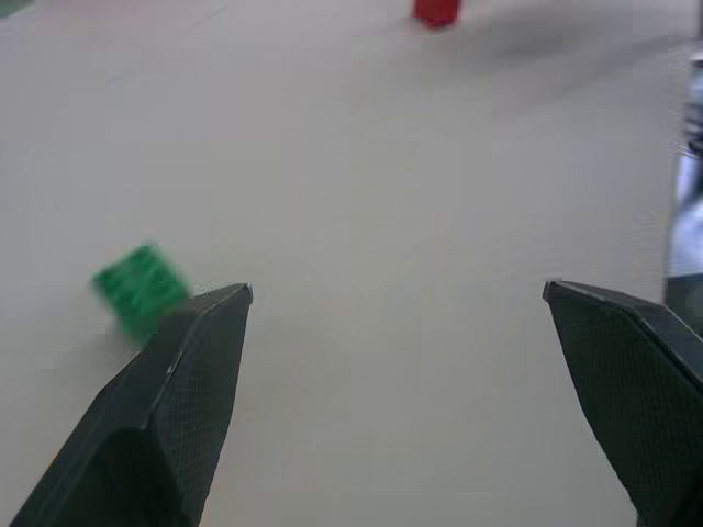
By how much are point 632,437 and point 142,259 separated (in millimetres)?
179

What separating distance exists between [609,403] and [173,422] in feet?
0.238

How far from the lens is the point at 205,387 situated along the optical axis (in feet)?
0.240

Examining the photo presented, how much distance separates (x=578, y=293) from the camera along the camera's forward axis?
0.087 m

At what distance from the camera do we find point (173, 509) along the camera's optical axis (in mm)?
64

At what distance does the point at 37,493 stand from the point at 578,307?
93 millimetres

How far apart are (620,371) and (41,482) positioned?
88 millimetres

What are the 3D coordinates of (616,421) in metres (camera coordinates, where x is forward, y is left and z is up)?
(0.073, -0.045, -0.027)

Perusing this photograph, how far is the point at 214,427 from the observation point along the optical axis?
0.077 m

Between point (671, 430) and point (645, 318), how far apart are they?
0.059 feet

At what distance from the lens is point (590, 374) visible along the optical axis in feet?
0.270

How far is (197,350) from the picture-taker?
0.227 feet

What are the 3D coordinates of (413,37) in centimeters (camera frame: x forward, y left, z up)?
(37.8, -5.4, 20.0)

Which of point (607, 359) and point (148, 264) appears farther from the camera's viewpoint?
point (148, 264)

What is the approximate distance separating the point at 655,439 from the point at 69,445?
0.084 meters

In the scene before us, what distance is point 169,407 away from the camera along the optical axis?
61mm

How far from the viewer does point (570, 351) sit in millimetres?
91

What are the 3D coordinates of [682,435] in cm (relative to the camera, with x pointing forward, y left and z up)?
(6.0, -4.6, -2.4)

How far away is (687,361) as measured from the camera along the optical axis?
0.204 feet
